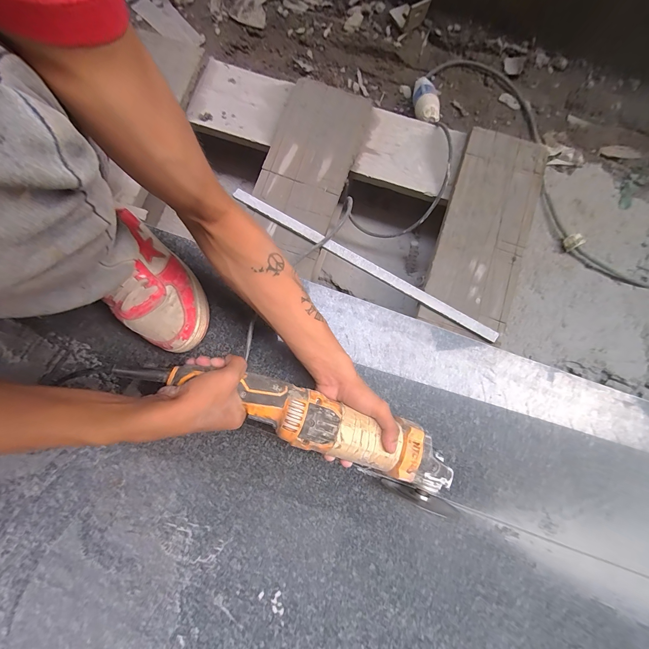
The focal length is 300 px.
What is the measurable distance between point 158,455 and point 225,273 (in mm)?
292

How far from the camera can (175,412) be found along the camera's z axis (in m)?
0.282

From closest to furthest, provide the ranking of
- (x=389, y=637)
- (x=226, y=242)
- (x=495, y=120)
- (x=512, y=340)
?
(x=226, y=242) → (x=389, y=637) → (x=512, y=340) → (x=495, y=120)

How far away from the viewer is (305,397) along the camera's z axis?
35.7 cm

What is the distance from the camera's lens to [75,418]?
252mm

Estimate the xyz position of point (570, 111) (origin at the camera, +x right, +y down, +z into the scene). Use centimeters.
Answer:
(61.3, -53.1, 75.9)

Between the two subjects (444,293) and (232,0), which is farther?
(232,0)

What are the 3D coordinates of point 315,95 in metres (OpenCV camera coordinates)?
(-0.016, -0.424, 0.563)

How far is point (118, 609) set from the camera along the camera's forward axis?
40.4 centimetres

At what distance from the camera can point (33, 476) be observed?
43.0 centimetres

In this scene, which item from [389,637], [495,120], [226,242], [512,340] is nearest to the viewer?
[226,242]

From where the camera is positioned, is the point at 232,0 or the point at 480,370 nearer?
the point at 480,370

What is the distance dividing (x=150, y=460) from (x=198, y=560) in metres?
0.151

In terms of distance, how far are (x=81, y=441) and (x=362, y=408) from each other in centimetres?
27.5

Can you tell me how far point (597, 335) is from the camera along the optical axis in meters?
0.645

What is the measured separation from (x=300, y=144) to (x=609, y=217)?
698 millimetres

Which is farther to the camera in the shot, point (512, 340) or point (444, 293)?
point (512, 340)

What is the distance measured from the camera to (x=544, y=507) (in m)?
0.438

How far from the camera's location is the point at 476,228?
20.47 inches

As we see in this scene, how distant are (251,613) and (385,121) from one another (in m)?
0.821

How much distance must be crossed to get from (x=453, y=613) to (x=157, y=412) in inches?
18.48

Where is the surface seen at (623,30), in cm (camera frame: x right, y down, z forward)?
(66.5, -65.3, 67.6)

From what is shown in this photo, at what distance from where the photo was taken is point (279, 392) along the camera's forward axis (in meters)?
0.354
